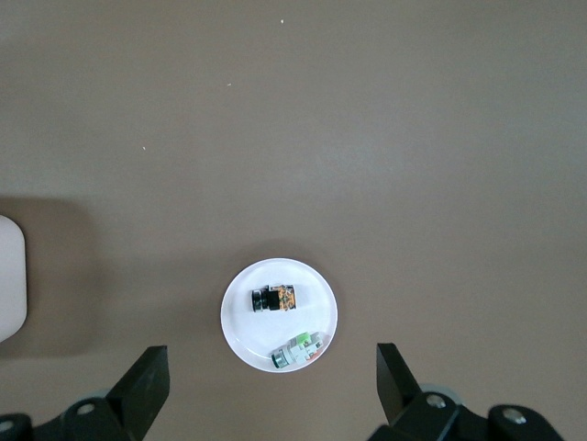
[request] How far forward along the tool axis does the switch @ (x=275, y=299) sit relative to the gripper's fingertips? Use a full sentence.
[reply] The approach-axis offset between the TCP and the switch @ (x=275, y=299) is 37.3 centimetres.
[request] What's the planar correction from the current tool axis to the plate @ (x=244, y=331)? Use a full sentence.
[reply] To center the plate @ (x=244, y=331) on the tool axis, the gripper moves 6.8 centimetres to the left and 16.4 centimetres down.
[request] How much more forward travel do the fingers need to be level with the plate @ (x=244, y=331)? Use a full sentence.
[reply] Moving straight along its axis, the tool tip reaches the level of the plate @ (x=244, y=331) after 39.6 centimetres.
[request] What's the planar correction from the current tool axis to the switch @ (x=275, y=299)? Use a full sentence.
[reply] The in-plane displacement from the gripper axis to the switch @ (x=275, y=299) amounts to 1.6 centimetres to the left and 10.4 centimetres down.
